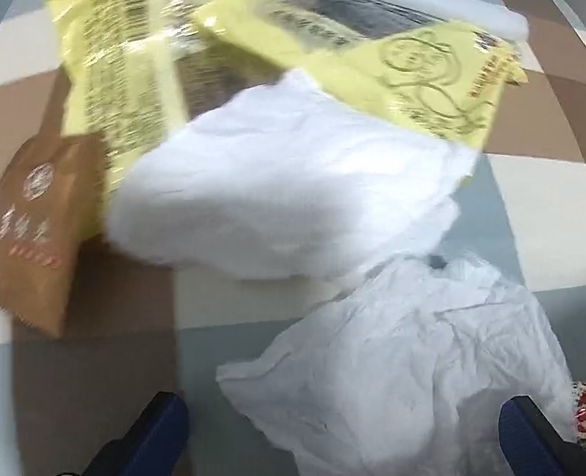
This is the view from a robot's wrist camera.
When the crumpled white tissue near (408, 390) and the checked table near (573, 211) are compared by distance to the camera, the closer is the crumpled white tissue.
When the brown packet near (39, 224) and pixel (537, 150) are compared by camera distance, the farther is pixel (537, 150).
The depth of pixel (35, 351) exceeds that of pixel (565, 424) by 2 cm.
Relative to the camera, pixel (326, 195) sits at a depth of 11 cm.
The distance between the camera and pixel (146, 257) comes out to 12 cm.
The range from the camera to pixel (444, 406) is 10 cm.
The distance from the camera to pixel (76, 205) is 11 cm.
